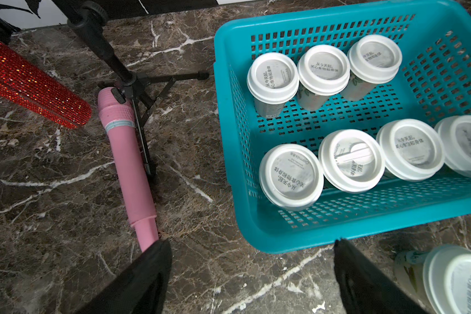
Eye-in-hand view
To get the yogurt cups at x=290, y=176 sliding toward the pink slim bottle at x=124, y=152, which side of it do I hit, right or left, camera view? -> right
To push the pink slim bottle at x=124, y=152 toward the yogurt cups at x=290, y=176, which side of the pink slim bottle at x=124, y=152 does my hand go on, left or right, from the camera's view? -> left
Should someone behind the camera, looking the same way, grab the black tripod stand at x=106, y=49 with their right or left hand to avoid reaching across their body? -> left
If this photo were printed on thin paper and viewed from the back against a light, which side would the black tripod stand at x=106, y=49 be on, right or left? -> right
